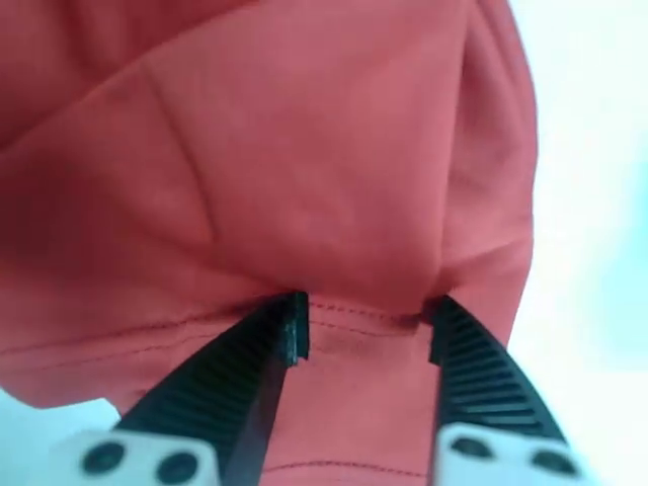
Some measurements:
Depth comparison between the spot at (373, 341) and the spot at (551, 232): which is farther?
the spot at (373, 341)
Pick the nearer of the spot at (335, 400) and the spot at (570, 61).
the spot at (570, 61)
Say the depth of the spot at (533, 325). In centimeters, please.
roughly 12.3 cm
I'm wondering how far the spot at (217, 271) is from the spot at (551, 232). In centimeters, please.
roughly 8.8 cm
